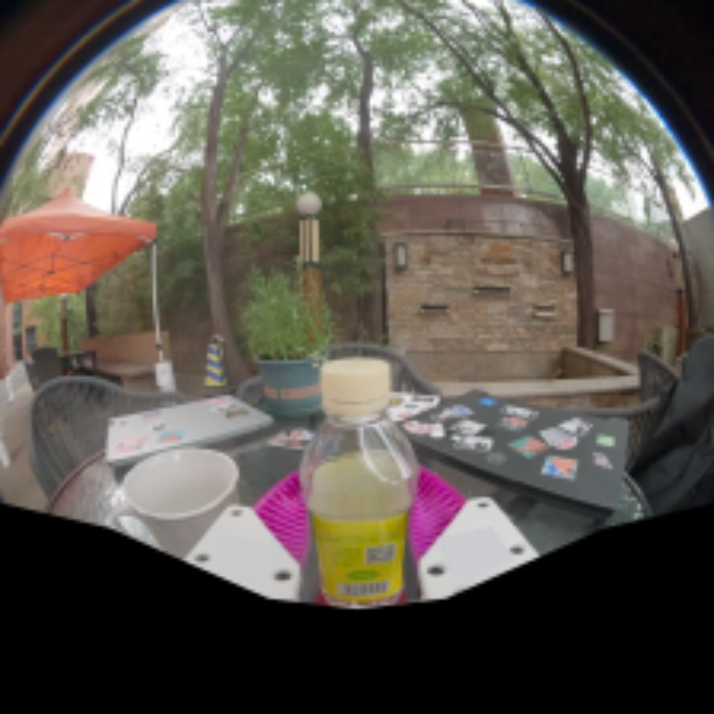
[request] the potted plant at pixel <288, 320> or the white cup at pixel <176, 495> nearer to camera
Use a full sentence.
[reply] Of the potted plant at pixel <288, 320> and the white cup at pixel <176, 495>, the camera is closer to the white cup.
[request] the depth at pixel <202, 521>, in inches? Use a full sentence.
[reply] Along the camera's viewing axis, pixel <202, 521> is 4.7in out.
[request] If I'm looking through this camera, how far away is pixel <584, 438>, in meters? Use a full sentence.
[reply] Measured from the camera, pixel <584, 438> is 0.282m away.
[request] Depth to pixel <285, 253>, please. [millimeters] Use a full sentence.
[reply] In camera coordinates, pixel <285, 253> has a depth of 2847mm.
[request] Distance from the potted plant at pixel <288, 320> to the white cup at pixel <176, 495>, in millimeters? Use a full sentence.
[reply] The direct distance between the white cup at pixel <176, 495> and the potted plant at pixel <288, 320> works out to 394mm.
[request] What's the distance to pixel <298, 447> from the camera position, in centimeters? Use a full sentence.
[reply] The camera is separated from pixel <298, 447> by 39.4cm.
